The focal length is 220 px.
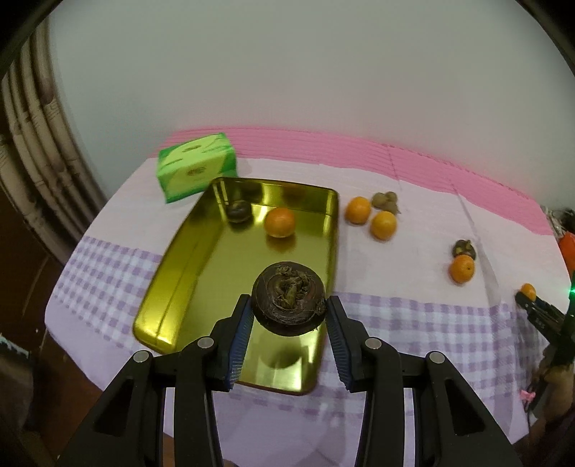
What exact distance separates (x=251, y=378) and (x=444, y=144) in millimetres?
612

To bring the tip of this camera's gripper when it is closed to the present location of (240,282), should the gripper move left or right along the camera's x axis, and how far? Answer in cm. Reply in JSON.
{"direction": "left", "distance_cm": 5.5}

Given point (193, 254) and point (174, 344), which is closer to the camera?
point (174, 344)

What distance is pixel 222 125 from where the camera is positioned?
512mm

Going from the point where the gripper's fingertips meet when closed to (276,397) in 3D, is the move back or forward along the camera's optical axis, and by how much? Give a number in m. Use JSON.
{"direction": "forward", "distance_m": 0.043}

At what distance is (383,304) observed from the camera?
22.9cm

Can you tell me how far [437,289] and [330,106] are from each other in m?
0.43

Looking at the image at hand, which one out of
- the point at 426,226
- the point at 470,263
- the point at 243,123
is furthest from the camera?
the point at 243,123

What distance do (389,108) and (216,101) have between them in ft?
1.36

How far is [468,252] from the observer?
248mm

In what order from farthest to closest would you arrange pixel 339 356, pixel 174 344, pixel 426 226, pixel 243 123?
pixel 243 123
pixel 426 226
pixel 174 344
pixel 339 356

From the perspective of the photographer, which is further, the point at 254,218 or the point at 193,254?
the point at 254,218

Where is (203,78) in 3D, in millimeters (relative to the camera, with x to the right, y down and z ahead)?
(-208, -404, 402)

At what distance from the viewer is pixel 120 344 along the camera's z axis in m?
0.19

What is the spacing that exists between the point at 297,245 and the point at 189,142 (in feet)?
0.88

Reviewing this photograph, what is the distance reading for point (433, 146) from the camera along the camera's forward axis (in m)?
0.43

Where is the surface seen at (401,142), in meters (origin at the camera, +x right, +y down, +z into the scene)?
(0.275, -0.245, 0.451)

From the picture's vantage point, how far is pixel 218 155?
316 millimetres

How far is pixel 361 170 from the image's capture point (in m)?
0.39

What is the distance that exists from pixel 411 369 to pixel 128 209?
448 mm

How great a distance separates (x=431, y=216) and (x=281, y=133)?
1.214 ft

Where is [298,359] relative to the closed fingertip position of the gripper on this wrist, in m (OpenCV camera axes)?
(0.009, 0.079, 0.066)

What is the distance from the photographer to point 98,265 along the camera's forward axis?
256 millimetres

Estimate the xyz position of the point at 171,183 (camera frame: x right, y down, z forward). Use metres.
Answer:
(-0.186, -0.096, 0.309)

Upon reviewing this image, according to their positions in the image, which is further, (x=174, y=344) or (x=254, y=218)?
(x=254, y=218)

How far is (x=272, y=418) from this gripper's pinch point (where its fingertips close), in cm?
13.4

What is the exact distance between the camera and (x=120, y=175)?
2.350 ft
